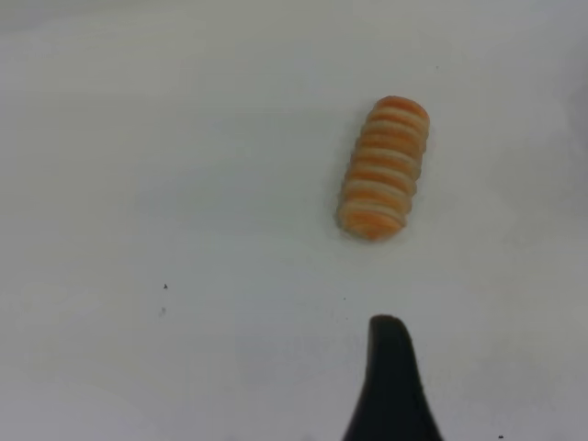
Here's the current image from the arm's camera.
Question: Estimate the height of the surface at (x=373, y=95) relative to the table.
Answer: Roughly 0 mm

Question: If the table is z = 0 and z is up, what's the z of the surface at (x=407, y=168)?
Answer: Roughly 34 mm

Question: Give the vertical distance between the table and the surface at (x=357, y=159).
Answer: Roughly 26 mm

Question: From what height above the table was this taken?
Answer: Roughly 469 mm

